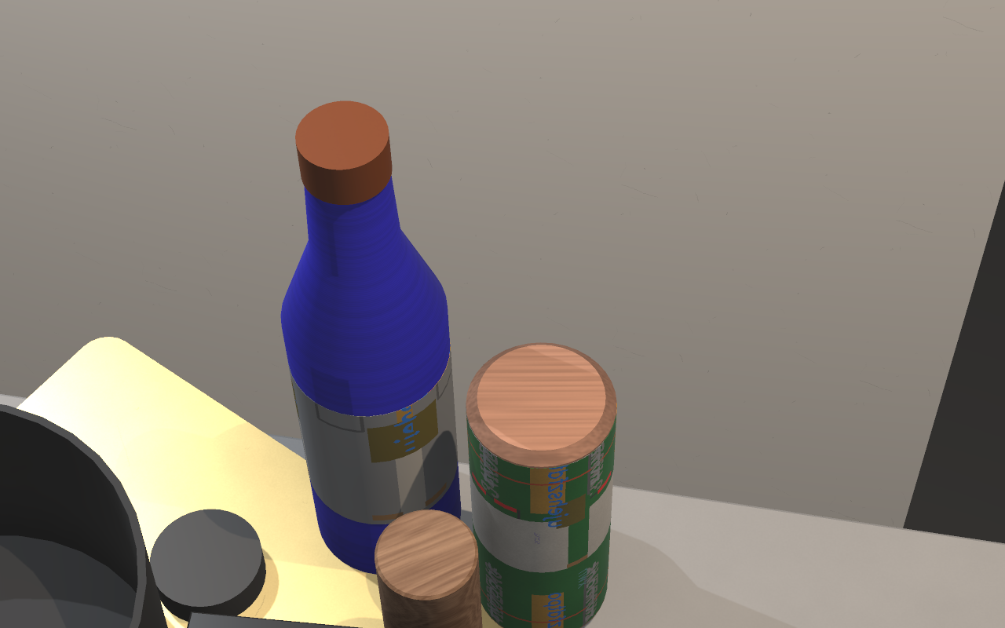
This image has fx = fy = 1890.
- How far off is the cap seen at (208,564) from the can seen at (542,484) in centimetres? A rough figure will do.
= 17
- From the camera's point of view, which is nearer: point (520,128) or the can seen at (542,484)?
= can seen at (542,484)
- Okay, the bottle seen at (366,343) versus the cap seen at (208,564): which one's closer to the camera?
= bottle
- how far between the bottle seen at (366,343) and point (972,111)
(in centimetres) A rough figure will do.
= 50
